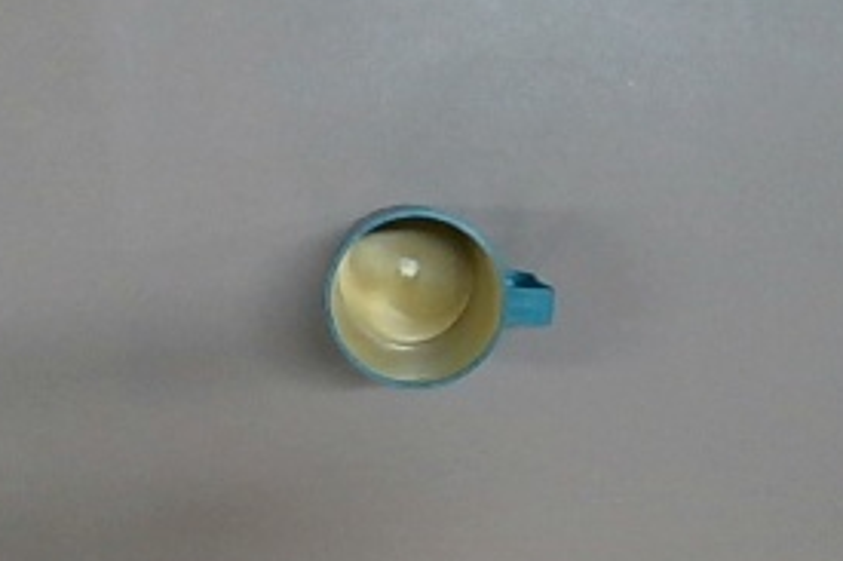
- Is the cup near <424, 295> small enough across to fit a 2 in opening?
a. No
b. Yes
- a. No
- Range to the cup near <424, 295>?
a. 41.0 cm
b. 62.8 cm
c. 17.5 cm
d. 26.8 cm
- b. 62.8 cm
